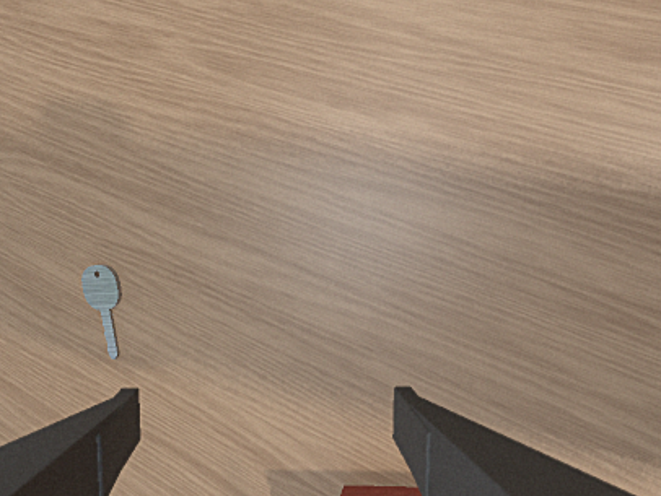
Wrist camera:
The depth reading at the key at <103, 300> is 0.227 metres.
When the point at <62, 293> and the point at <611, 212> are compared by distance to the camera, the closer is the point at <611, 212>.
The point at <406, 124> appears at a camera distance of 0.177 metres.
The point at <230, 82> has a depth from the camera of 0.193 metres.
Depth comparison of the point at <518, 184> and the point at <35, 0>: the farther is the point at <35, 0>.
